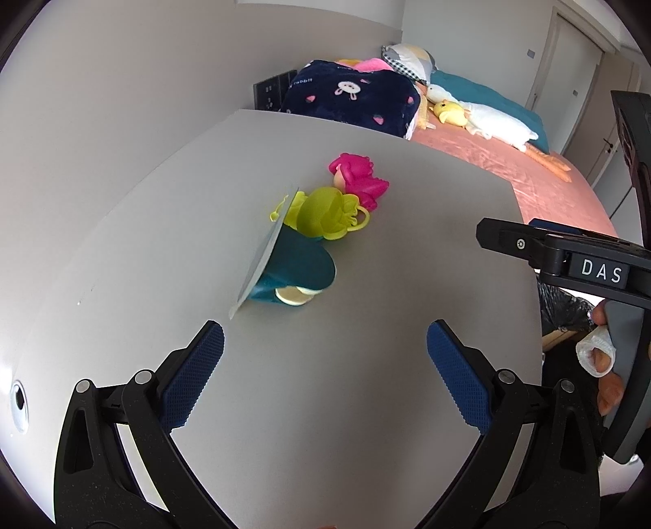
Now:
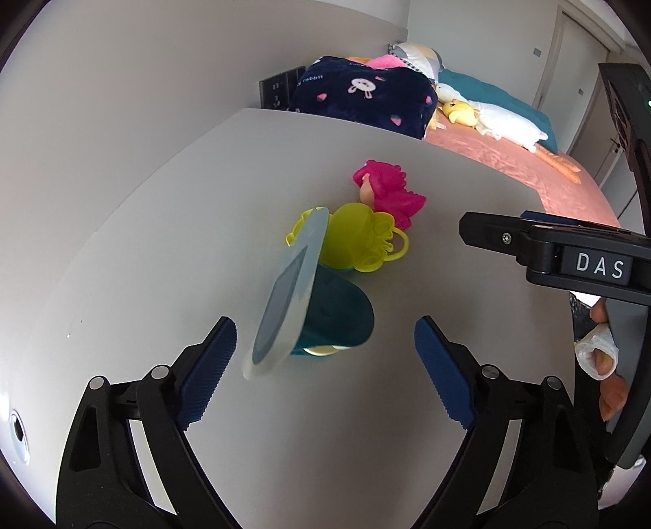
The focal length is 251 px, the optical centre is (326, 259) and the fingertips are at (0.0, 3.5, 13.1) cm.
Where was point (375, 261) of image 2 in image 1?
[340, 230]
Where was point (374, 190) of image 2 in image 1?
[344, 177]
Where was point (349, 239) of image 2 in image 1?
[320, 215]
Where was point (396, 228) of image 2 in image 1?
[360, 206]
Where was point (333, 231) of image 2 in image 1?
[307, 209]
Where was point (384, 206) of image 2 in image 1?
[353, 190]
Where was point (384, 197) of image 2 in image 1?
[352, 183]
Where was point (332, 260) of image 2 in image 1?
[306, 230]
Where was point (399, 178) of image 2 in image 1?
[367, 167]
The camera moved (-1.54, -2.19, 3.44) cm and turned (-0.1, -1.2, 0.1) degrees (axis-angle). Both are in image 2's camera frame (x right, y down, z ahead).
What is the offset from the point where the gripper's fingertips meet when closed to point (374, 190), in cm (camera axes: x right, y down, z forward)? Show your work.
Match in image 1: (344, 177)
Lens distortion: small
Without the rotation = (344, 177) rotated by (0.1, 1.2, -0.1) degrees = (349, 176)
Parallax in x = 349 − 374 = -25 px
Pixels from centre = 349 − 326 = 23 px
Depth = (focal length × move right − pixels from centre × move ahead) / parallax = (251 × (-1.54) − 23 × 3.44) / (-25) = (-386.54 − 79.12) / (-25) = -465.66 / (-25) = 18.6 cm
Right of the camera ≈ 3.6 cm
Down from the camera ≈ -5.3 cm
Offset = (right, down, depth) − fingertips = (3.6, -5.3, 18.6) − (0.0, 3.5, 13.1) = (3.6, -8.8, 5.5) cm
Between the fingers? no
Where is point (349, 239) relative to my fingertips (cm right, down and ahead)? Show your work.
Match in image 1: (320, 215)
Lens distortion: small
Without the rotation = (320, 215) rotated by (0.1, 1.2, -0.1) degrees = (325, 215)
Parallax in x = 325 − 349 = -24 px
Pixels from centre = 325 − 326 = -1 px
Depth = (focal length × move right − pixels from centre × move ahead) / parallax = (251 × (-1.54) − (-1) × 3.44) / (-24) = (-386.54 − (-3.44)) / (-24) = -383.1 / (-24) = 16.0 cm
Right of the camera = (x − centre x) × depth / focal length = (349 − 326) × 16.0 / 251 = 1.5 cm
Down from the camera = (y − centre y) × depth / focal length = (239 − 259) × 16.0 / 251 = -1.3 cm
Offset = (right, down, depth) − fingertips = (1.5, -1.3, 16.0) − (0.0, 3.5, 13.1) = (1.5, -4.8, 2.9) cm
Between the fingers? no
